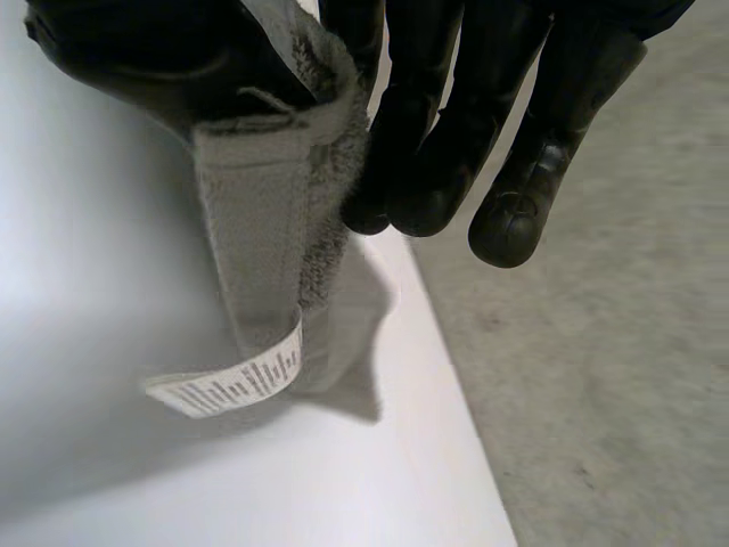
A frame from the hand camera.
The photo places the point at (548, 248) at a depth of 22.5 inches.
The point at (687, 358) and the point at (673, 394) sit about 1.7 inches from each other.
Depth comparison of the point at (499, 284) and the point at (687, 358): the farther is the point at (499, 284).
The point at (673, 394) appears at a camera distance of 19.1 inches.
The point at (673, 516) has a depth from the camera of 18.7 inches.
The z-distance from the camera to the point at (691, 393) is 18.8 inches.
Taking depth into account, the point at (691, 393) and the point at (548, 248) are 8.6 inches apart.
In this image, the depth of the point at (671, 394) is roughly 19.2 inches.
